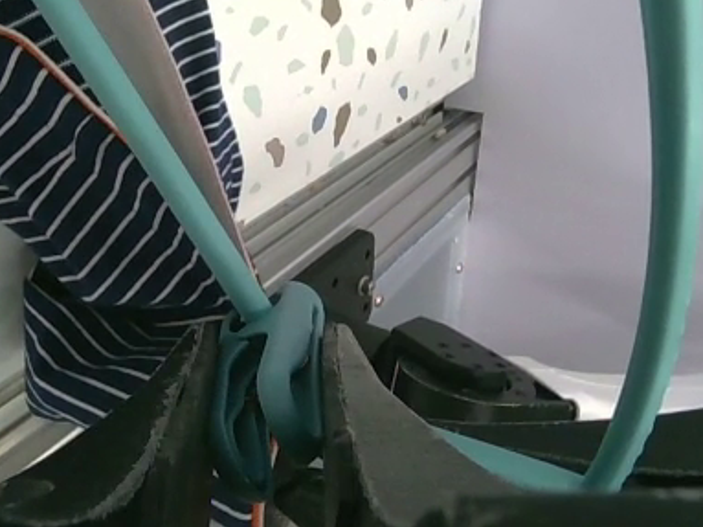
Query: Check if the spot at pixel (147, 454) is closer to camera than the spot at pixel (338, 283). (yes/no)
Result: yes
Query: Estimate the camera's range to the spot at pixel (206, 52). In cm, please. Leave out the unit.
Result: 25.3
Query: distance camera the spot at pixel (459, 175)
In cm, please. Leave out the unit.
Result: 60.5
Query: Which has more distance from the camera: the spot at pixel (560, 44) or the spot at pixel (208, 450)?
Result: spot at pixel (560, 44)
